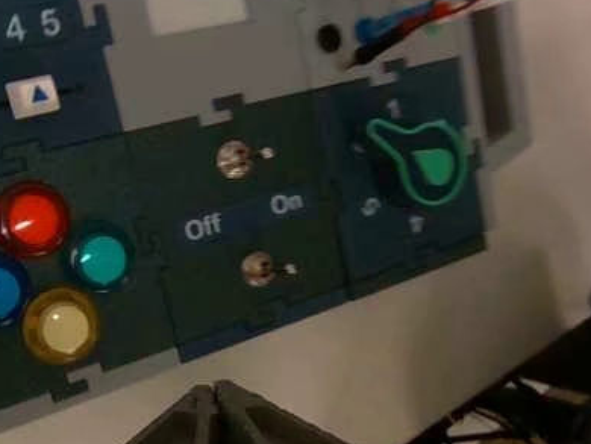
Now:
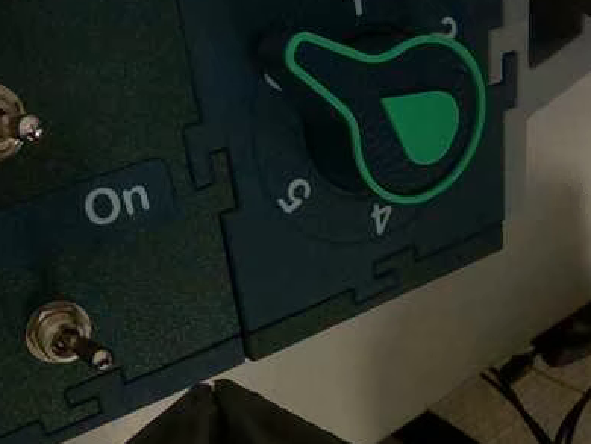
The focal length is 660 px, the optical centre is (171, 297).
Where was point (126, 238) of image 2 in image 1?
[290, 222]
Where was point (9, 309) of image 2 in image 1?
[235, 253]
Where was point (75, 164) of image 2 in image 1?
[269, 182]
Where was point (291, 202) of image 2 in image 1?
[368, 210]
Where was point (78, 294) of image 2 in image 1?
[267, 249]
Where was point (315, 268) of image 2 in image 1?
[383, 249]
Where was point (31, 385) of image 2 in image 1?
[242, 298]
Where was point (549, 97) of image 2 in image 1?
[500, 164]
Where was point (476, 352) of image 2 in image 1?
[486, 363]
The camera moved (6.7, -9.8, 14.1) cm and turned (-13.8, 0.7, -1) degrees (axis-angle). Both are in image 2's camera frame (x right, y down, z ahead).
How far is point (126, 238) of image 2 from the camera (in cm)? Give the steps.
Same point in image 1: (290, 222)
Lens distortion: small
Without the rotation = (290, 222) rotated by (13.8, -0.7, 1) degrees = (291, 56)
Parallax in y = 56 - 238 = -182 px
Pixels from centre = 56 - 297 = -241 px
Depth = (focal length · move down - pixels from centre · move ahead) / parallax = (660 · (-9.8) - (-241) · 14.1) / (-182) = (-6468 - (-3398.1)) / (-182) = -3069.9 / (-182) = 16.9 cm
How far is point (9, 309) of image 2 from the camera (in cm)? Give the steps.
Same point in image 1: (235, 253)
Lens distortion: small
Without the rotation = (235, 253) rotated by (13.8, -0.7, 1) degrees = (232, 89)
Parallax in x = 232 - 9 = 223 px
Pixels from centre = 232 - 171 = 61 px
Depth = (focal length · move right - pixels from centre · move ahead) / parallax = (660 · 6.7 - 61 · 14.1) / 223 = (4422 - 860.1) / 223 = 3561.9 / 223 = 16.0 cm
